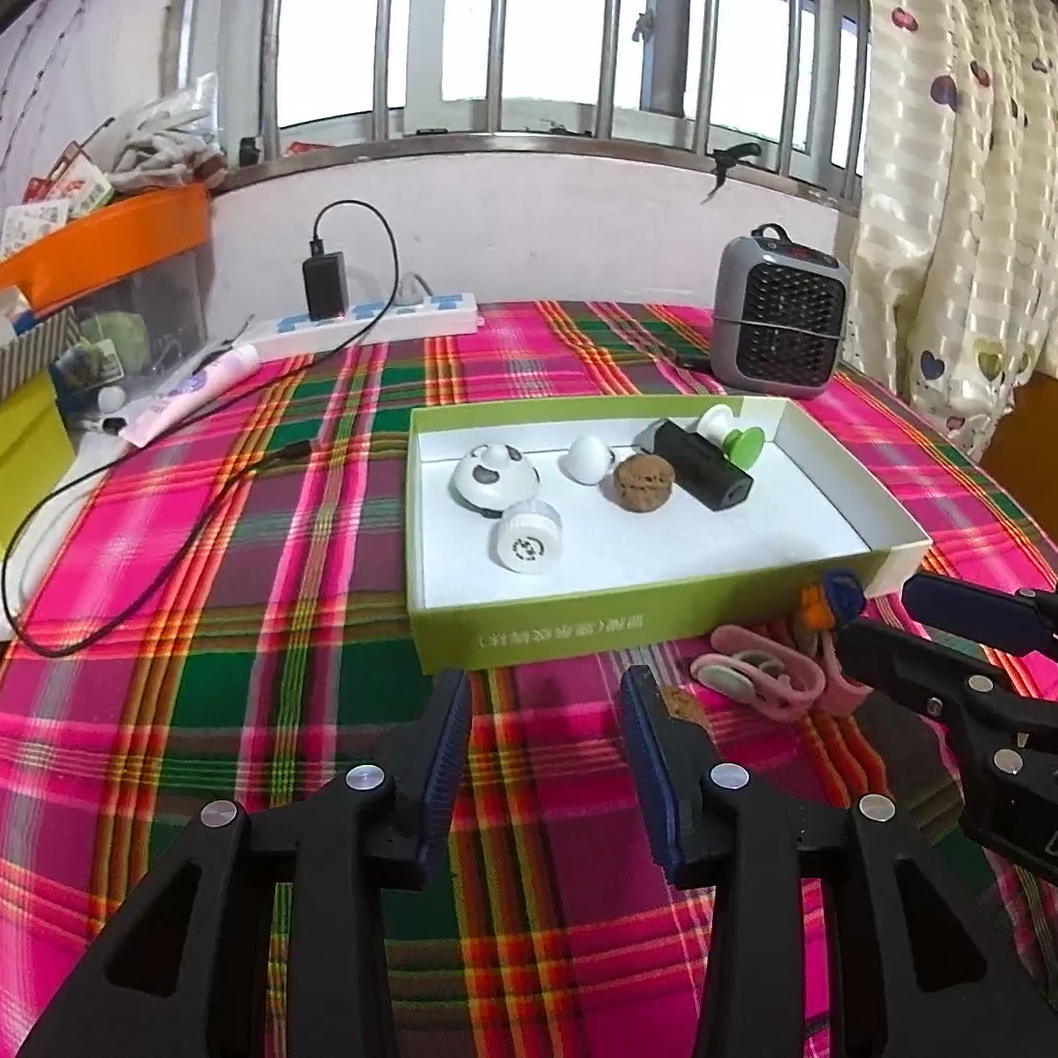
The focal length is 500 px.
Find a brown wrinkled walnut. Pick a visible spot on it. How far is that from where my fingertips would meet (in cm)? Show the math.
Where the fingertips would meet: pixel (543, 683), depth ~ 13.1 cm
Brown wrinkled walnut: pixel (646, 479), depth ~ 23.8 cm
Ahead = object depth - fingertip depth = 23.8 - 13.1 = 10.7 cm
Right of the fingertips ~ 5.0 cm
Down from the fingertips ~ -7.0 cm
Distance = sqrt(ahead**2 + right**2 + down**2) = sqrt(10.7**2 + 5.0**2 + (-7.0)**2) = 13.7 cm
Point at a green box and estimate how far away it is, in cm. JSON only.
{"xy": [850, 523], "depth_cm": 25.4}
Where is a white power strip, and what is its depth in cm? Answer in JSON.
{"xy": [447, 313], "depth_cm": 43.8}
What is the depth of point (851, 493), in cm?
25.1
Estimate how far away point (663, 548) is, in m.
0.234
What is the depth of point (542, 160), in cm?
47.7
